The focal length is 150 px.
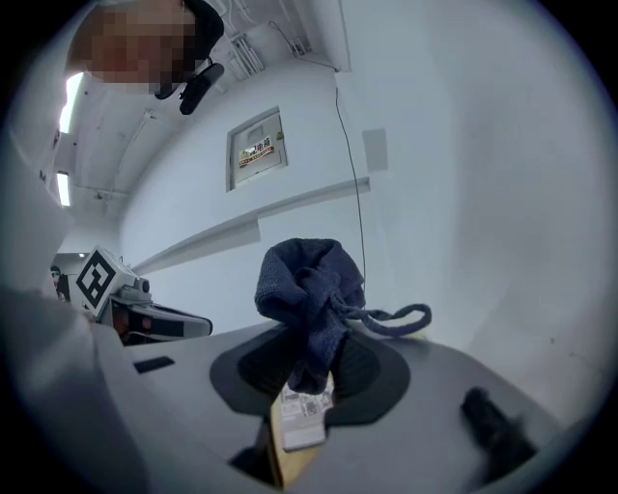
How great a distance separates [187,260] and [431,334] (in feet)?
6.251

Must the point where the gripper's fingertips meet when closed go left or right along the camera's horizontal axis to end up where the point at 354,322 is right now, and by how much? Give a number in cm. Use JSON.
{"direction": "right", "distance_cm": 3.8}

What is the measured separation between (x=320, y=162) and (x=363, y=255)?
51.3 cm

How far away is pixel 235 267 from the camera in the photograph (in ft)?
3.371

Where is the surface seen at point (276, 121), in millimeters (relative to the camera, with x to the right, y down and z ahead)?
(-234, -882, 816)

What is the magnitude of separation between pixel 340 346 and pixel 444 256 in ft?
1.575

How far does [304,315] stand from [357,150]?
775 millimetres

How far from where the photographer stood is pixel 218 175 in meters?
0.899

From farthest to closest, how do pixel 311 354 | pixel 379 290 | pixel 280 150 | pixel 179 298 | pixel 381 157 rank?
pixel 179 298, pixel 280 150, pixel 379 290, pixel 381 157, pixel 311 354

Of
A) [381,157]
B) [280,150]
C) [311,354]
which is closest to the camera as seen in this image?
[311,354]

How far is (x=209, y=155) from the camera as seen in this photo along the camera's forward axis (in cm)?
96.0

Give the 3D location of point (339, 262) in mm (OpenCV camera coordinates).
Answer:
(23, 12, 112)

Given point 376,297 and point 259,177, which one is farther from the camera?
point 259,177

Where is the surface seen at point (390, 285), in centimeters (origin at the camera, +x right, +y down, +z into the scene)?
(39.3, 18.6, 65.0)

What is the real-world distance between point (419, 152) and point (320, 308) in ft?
1.838

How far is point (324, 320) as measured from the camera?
0.307 ft

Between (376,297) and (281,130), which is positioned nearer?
(376,297)

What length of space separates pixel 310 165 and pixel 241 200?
45.1 centimetres

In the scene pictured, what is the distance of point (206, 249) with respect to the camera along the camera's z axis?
113.4 centimetres

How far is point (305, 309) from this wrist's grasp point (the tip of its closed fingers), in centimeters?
1.5

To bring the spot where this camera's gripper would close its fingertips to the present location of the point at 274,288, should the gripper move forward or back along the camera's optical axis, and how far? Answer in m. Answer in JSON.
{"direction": "back", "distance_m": 0.019}

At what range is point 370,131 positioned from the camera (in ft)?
1.599

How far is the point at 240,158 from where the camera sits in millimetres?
895

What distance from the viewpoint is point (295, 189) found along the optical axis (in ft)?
2.322

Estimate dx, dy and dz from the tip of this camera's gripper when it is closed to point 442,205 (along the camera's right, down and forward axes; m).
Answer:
(0.397, -0.178, 0.226)

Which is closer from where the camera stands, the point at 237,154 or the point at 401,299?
the point at 401,299

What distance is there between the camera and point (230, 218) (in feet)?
2.741
